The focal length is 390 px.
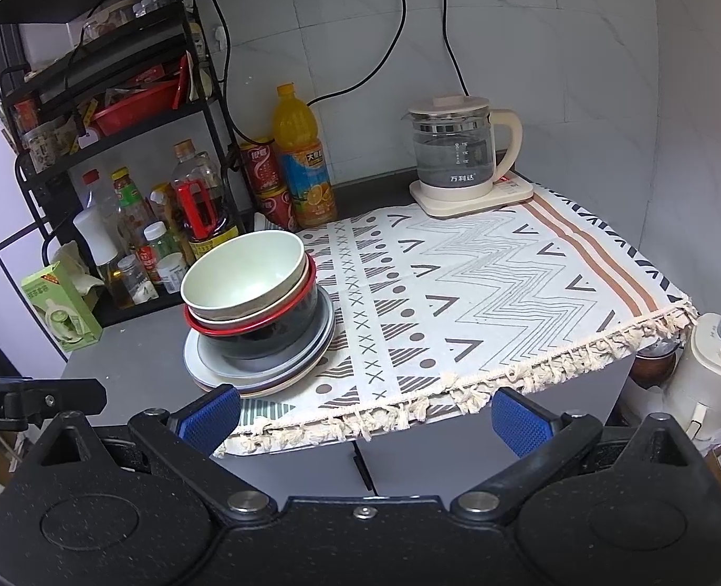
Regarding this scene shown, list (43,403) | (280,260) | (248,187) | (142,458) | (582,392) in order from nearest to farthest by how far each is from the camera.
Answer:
(142,458), (43,403), (280,260), (582,392), (248,187)

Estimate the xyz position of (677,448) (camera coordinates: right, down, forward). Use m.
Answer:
(0.071, 0.035, 0.061)

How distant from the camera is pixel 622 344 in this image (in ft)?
1.362

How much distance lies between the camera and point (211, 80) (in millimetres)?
589

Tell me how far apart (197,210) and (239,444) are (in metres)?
0.366

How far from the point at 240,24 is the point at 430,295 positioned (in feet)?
1.949

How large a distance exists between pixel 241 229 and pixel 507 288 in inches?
15.99

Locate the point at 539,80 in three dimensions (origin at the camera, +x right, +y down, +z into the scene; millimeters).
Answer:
(407, -487, 733)

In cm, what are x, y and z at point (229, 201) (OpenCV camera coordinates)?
(-19.9, -13.9, 56.1)

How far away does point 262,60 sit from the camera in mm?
626

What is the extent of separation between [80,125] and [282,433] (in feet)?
1.850

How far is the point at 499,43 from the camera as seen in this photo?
0.675 meters

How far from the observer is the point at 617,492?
5.1 cm

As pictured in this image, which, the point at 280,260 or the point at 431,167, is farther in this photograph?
the point at 431,167

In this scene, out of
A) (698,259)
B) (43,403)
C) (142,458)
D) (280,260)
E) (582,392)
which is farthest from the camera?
(698,259)

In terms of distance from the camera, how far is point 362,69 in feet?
2.207

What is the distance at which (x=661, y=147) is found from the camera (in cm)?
85.7

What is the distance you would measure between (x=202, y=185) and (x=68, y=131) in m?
0.346

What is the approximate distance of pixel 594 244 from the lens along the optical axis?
54.3 cm

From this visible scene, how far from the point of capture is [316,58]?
2.116 ft

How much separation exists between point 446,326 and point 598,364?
7.75 inches

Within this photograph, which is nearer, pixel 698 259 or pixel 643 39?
pixel 643 39

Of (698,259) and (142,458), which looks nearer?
(142,458)
